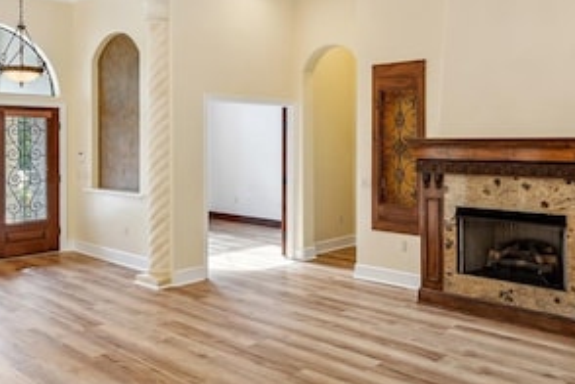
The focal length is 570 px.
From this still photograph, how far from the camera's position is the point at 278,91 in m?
7.45

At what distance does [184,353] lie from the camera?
4422mm

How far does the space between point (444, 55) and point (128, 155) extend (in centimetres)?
435

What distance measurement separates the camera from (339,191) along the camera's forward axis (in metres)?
8.45

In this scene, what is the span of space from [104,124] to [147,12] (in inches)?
94.9

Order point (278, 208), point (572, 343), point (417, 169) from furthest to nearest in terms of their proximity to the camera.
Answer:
point (278, 208), point (417, 169), point (572, 343)

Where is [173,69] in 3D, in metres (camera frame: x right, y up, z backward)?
(-1.28, 1.38, -6.16)

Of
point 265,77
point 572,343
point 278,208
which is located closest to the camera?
point 572,343

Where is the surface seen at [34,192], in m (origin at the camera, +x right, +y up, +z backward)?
(-3.57, 0.02, -7.96)

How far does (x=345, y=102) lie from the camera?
8456mm

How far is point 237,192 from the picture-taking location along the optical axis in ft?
38.5

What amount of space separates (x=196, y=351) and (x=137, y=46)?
430 cm

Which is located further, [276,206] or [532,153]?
[276,206]

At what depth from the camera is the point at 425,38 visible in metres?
6.09

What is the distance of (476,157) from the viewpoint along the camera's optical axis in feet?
17.2

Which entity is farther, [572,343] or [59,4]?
[59,4]

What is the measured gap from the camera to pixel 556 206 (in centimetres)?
486

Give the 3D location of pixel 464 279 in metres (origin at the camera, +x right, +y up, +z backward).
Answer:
(1.66, -0.79, -5.44)

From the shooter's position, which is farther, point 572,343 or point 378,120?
point 378,120

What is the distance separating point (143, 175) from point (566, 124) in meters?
4.86

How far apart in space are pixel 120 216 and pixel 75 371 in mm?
3625

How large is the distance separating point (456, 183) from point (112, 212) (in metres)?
4.55

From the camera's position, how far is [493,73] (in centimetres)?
528
